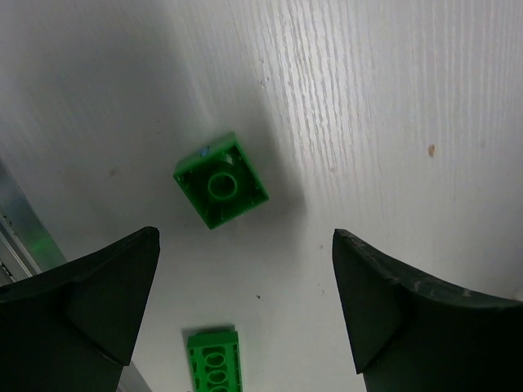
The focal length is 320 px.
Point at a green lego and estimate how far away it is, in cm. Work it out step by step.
Position in the image: (213, 350)
Edges: (191, 364), (239, 361)
Size in the image = √((239 - 191)² + (364 - 361)²) = 48 px
Real size ≈ 3.1 cm
Depth = focal length · real size / size in the image = 320 · 3.1 / 48 = 20.7 cm
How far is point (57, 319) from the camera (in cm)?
7.5
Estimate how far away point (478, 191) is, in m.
0.186
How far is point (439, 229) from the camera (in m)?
0.194
